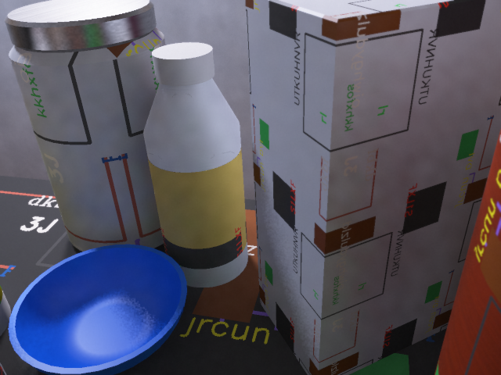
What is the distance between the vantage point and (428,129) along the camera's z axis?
0.534ft

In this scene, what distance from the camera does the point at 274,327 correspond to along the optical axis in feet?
0.816

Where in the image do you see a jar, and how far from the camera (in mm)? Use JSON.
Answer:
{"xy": [92, 112], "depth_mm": 243}

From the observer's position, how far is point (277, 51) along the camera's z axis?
0.534 ft

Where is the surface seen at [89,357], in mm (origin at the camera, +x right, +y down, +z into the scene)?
(-82, 87, 233)

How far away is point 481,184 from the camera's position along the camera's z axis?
193 millimetres

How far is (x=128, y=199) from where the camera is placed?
0.905ft

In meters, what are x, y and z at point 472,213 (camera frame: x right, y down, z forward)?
(0.097, 0.012, 0.201)

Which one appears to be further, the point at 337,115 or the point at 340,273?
the point at 340,273

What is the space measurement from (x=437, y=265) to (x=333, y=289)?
0.058 meters

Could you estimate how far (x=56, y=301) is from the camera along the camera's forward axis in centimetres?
25.6

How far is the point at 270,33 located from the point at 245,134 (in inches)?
15.11

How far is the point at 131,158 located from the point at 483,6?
0.190 metres

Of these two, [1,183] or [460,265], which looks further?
[1,183]

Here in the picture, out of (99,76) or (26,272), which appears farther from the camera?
(26,272)

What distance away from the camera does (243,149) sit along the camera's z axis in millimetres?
559

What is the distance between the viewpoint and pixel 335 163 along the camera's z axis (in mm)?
151

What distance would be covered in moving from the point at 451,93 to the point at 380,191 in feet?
0.137
